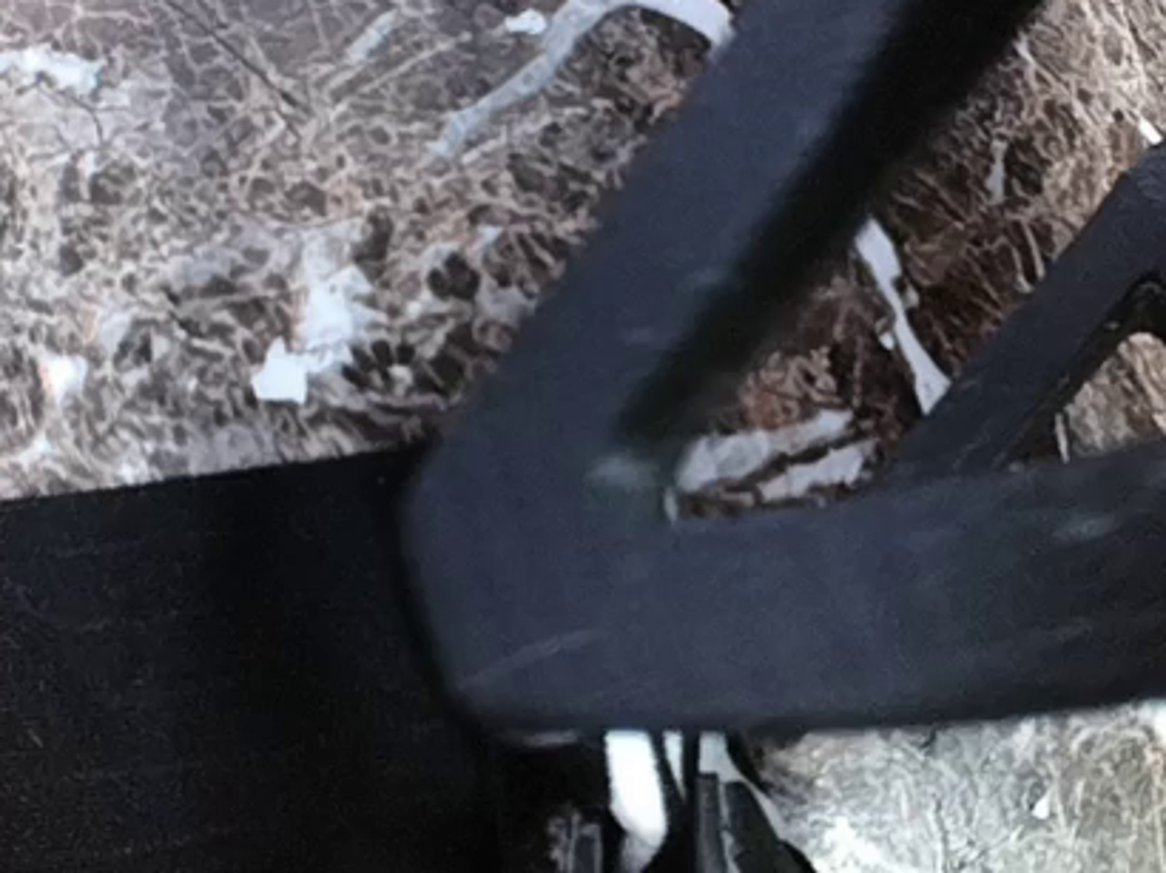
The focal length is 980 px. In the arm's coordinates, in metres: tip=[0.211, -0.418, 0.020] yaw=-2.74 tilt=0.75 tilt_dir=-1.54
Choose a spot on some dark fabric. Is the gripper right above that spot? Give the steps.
Dark fabric: at (100, 737)
Going straight down, the gripper lands at: (647, 825)
Gap right in the picture ≈ -0.056 m
Gap up in the picture ≈ 0.008 m
Picture right, in the arm's axes = (cos(yaw), sin(yaw)) = (cos(-2.74), sin(-2.74)) = (-0.920, -0.391)
Picture up, in the arm's axes = (-sin(yaw), cos(yaw)) = (0.391, -0.920)
Move = gap right × picture right + gap up × picture up = -0.056 × (-0.920, -0.391) + 0.008 × (0.391, -0.920) = (0.055, 0.015) m
Goal = tip + move = (0.211, -0.418) + (0.055, 0.015) = (0.266, -0.403) m
Distance to move = √(0.055² + 0.015²) = 0.057 m
Lined up (within 0.02 m)? 0.057 ≥ 0.02, so no
